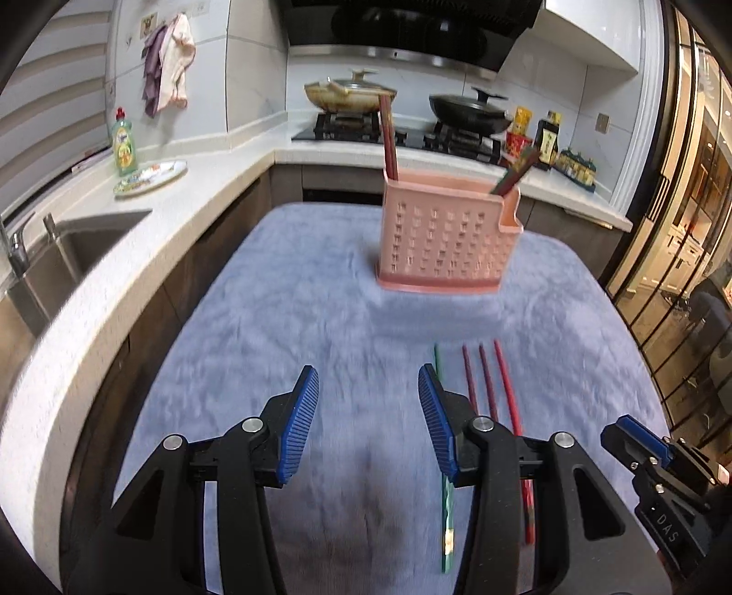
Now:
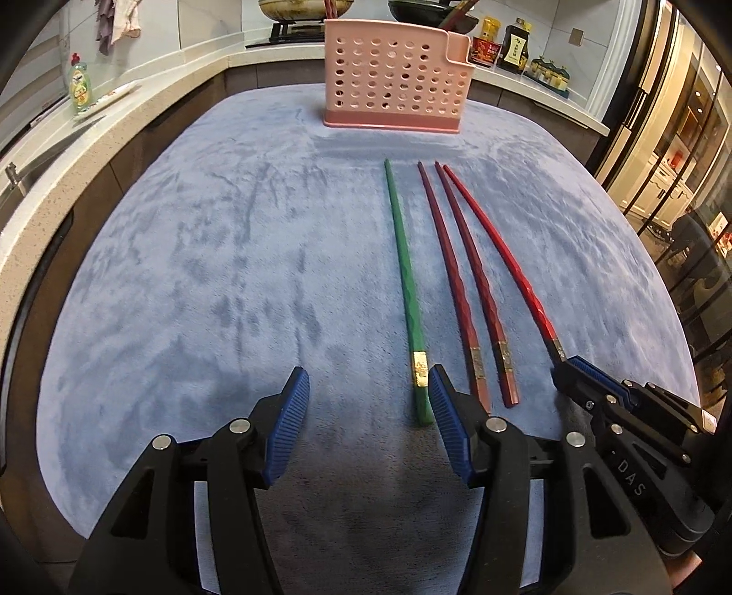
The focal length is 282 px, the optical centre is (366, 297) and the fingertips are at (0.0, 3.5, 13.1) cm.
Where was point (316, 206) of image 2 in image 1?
[377, 403]
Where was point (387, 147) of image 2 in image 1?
[435, 324]
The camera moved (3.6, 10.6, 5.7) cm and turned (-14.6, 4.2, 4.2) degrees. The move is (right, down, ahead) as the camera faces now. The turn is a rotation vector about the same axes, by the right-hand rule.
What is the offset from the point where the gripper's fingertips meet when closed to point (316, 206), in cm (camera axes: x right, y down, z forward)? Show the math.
Match in image 1: (377, 403)
Lens distortion: too large to triangulate
Estimated depth: about 21.4 cm
Right of the camera: about -4.0 cm
Down from the camera: about -7.2 cm
Offset = (right, down, depth) - fingertips = (-4.0, -7.2, 21.4) - (0.0, 3.5, 13.1) = (-4.0, -10.7, 8.3) cm
If I closed now, would that point be between the fingertips? no
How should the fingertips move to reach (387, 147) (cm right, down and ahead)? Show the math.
Match in image 1: (435, 324)
Lens distortion: too large to triangulate
Estimated depth: about 28.0 cm
Right of the camera: about 2.2 cm
Down from the camera: about -16.6 cm
Offset = (right, down, depth) - fingertips = (2.2, -16.6, 28.0) - (0.0, 3.5, 13.1) = (2.2, -20.1, 14.9) cm
If I closed now, would that point be between the fingertips? no
